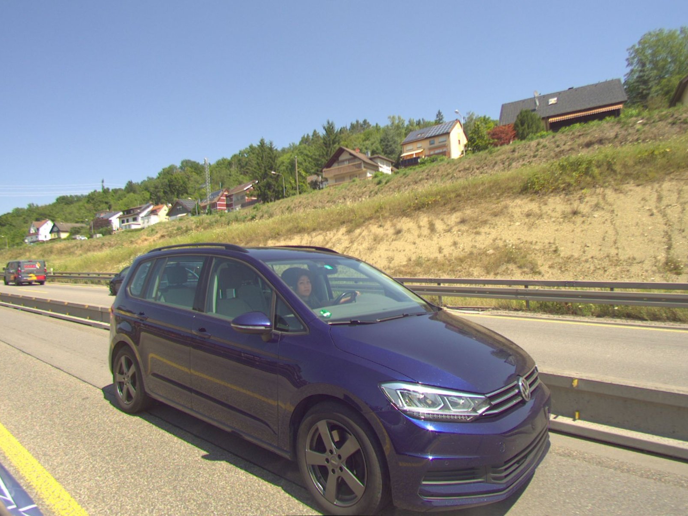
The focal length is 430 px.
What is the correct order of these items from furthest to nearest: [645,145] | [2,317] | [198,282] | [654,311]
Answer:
[645,145] → [2,317] → [654,311] → [198,282]

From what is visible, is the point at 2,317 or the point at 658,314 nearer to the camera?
the point at 658,314

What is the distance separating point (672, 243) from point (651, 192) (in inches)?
145

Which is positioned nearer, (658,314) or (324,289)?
(324,289)

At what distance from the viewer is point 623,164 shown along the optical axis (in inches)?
769

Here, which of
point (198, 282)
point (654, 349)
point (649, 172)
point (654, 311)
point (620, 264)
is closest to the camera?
point (198, 282)

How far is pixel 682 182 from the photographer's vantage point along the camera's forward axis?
55.8 feet

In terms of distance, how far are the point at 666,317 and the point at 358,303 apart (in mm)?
9049

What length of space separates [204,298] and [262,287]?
1033 mm

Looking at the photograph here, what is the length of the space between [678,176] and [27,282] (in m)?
39.4

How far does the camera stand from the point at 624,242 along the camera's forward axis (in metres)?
15.4

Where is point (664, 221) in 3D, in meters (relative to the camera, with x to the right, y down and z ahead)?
(11.36, -1.27, 15.57)

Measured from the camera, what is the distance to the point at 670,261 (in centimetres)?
1373

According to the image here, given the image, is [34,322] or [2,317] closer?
[34,322]

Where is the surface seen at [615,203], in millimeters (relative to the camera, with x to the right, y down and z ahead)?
(10914, -2159, 17621)

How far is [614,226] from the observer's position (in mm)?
16296

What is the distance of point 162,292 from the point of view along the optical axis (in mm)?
5163

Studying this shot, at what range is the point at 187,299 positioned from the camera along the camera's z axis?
4.56 metres

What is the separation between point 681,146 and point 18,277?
1631 inches

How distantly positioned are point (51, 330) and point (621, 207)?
19.4 metres

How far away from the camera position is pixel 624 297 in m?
10.2

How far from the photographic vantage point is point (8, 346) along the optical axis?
7.74 meters

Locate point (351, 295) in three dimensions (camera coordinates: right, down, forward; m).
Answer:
(0.07, 0.38, 4.44)
